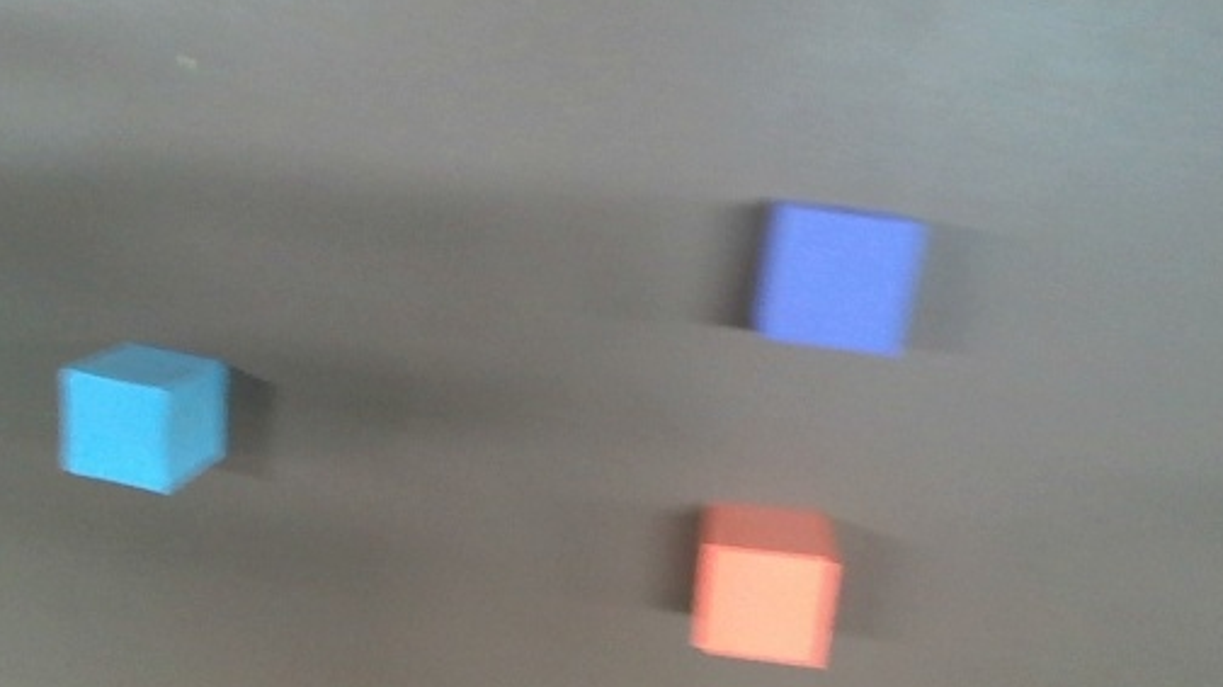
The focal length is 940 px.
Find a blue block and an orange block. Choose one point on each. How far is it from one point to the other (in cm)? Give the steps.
Blue block: at (144, 411), depth ≈ 48.9 cm
Orange block: at (770, 569), depth ≈ 46.6 cm
Gap across the image ≈ 33.1 cm
Depth gap = 48.9 - 46.6 = 2.3 cm
Total distance = sqrt(gap across the image^2 + depth gap^2) = sqrt(33.1^2 + 2.3^2) = 33.2 cm
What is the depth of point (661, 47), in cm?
45.2
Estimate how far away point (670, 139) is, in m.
0.465
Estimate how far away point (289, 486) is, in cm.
56.2
